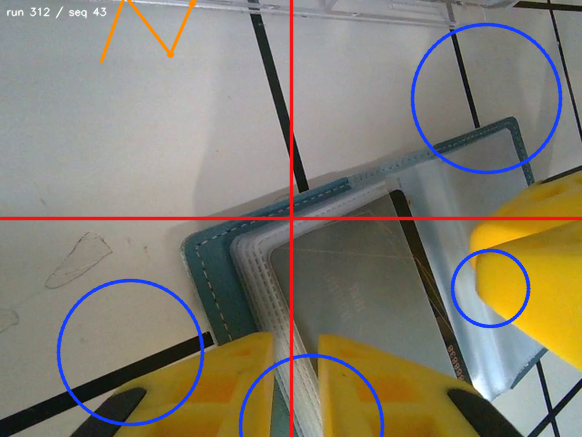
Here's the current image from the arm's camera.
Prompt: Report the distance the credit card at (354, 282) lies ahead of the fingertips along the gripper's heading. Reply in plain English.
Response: The fingertips would draw even with the credit card at (354, 282) after a forward move of 0.019 metres.

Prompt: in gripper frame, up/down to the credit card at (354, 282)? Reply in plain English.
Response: Viewed through the wrist-mounted camera, the credit card at (354, 282) is displaced vertically from the gripper's boresight by 0.008 metres up.

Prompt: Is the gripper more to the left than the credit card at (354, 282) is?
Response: yes

